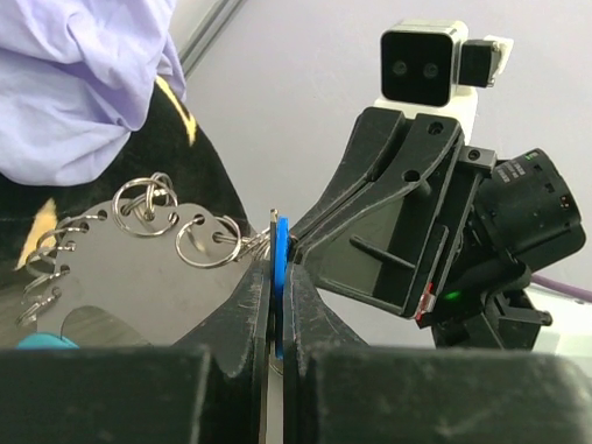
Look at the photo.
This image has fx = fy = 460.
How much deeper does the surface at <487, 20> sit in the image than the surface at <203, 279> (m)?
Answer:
approximately 0.495 metres
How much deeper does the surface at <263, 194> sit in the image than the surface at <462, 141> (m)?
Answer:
approximately 0.610 metres
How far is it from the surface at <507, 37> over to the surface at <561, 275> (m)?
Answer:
approximately 0.352 metres
